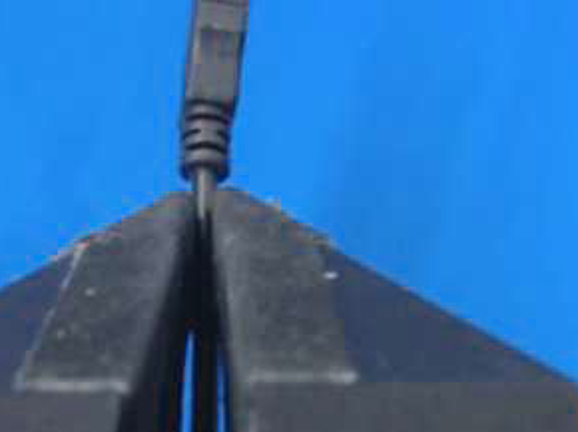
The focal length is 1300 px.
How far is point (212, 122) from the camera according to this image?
0.143 metres

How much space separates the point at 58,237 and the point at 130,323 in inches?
4.44

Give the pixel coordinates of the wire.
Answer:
(214, 62)

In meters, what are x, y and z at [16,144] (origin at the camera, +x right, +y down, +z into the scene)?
(-0.048, -0.013, 0.229)

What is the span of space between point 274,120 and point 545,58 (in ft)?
0.180

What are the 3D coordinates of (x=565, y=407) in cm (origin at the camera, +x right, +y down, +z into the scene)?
(1.9, 1.3, 9.0)

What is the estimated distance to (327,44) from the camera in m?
0.246

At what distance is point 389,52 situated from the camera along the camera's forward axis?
247 mm

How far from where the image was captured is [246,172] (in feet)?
0.760

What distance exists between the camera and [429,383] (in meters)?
0.095

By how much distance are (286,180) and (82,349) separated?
0.431 ft

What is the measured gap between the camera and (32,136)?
23.0cm

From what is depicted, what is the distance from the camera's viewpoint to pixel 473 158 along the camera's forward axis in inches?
9.40

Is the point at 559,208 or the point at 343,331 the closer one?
the point at 343,331

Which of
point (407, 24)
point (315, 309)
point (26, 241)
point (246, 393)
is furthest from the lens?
point (407, 24)

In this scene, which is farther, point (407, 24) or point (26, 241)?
point (407, 24)

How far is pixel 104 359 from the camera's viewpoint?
104 millimetres
